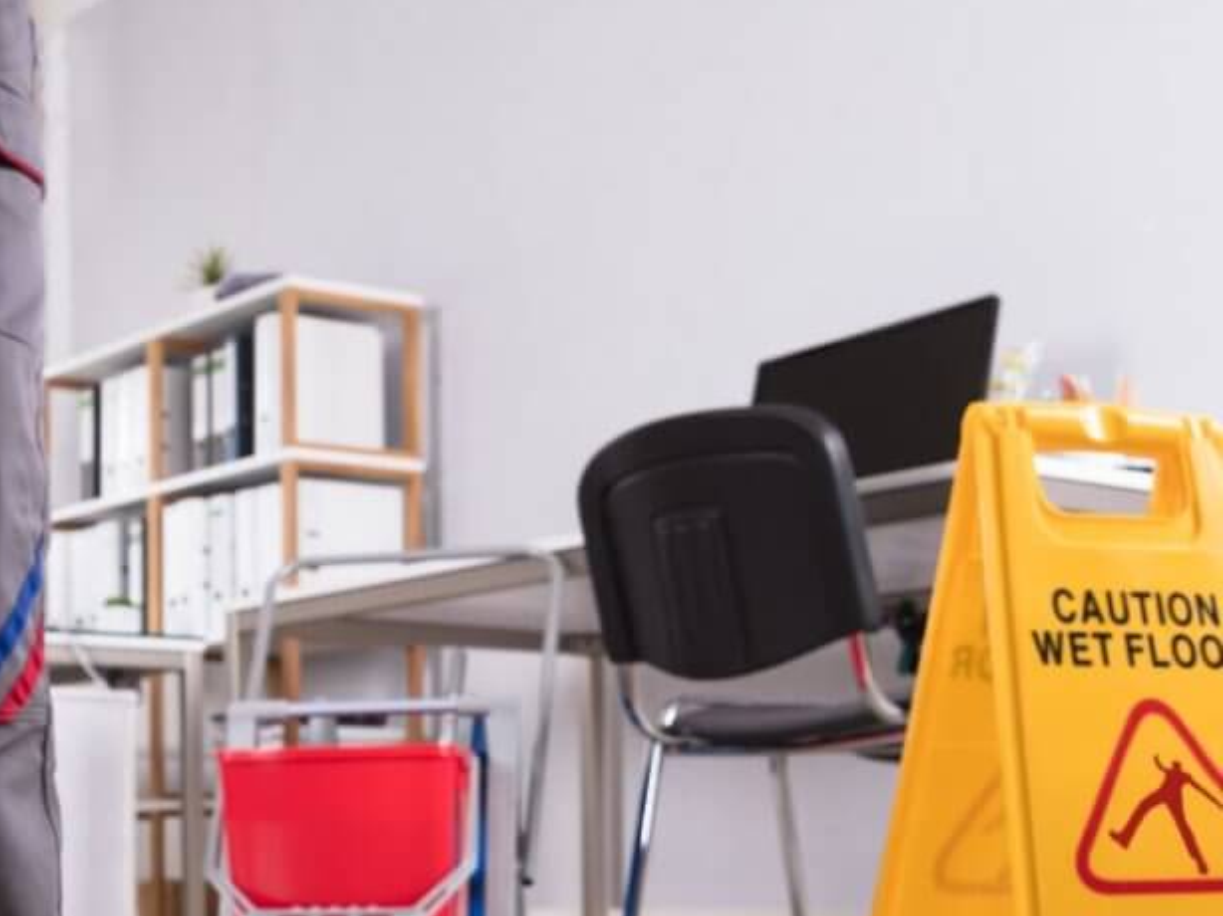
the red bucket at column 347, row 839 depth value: 402.4 centimeters
